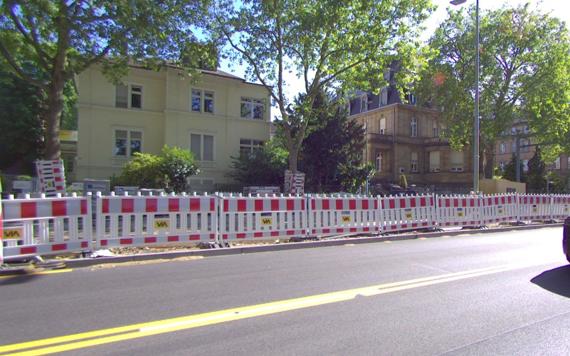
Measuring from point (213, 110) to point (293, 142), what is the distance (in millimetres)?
9288

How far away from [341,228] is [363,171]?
2167 centimetres

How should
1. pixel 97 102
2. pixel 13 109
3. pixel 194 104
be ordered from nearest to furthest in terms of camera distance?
1. pixel 97 102
2. pixel 194 104
3. pixel 13 109

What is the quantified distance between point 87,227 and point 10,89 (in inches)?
2147

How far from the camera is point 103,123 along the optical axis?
27.1 metres

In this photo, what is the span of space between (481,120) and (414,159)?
12.6 meters

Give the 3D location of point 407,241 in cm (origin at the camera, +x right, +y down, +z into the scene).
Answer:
(316, 156, 883)

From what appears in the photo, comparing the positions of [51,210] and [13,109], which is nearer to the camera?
[51,210]

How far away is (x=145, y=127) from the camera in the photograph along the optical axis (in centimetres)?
2838

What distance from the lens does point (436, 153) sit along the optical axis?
40.9m

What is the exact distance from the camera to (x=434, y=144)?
4063cm

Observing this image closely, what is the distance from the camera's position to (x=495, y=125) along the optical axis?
94.6ft

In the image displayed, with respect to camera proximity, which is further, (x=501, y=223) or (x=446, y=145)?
(x=446, y=145)

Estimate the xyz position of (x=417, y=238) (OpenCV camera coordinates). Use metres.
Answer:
(3.57, 1.58, 9.22)

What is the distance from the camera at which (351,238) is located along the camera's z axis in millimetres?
8688

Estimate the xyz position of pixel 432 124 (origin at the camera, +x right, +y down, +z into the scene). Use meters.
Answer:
(18.64, -6.52, 43.46)

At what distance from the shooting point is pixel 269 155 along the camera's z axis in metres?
28.7

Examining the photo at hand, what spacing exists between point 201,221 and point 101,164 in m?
12.6

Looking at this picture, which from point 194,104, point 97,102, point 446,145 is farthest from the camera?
point 446,145

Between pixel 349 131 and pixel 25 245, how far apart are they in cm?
2466

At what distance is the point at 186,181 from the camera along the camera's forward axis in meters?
28.2

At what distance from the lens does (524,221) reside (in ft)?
42.0

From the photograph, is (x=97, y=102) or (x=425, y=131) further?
(x=425, y=131)
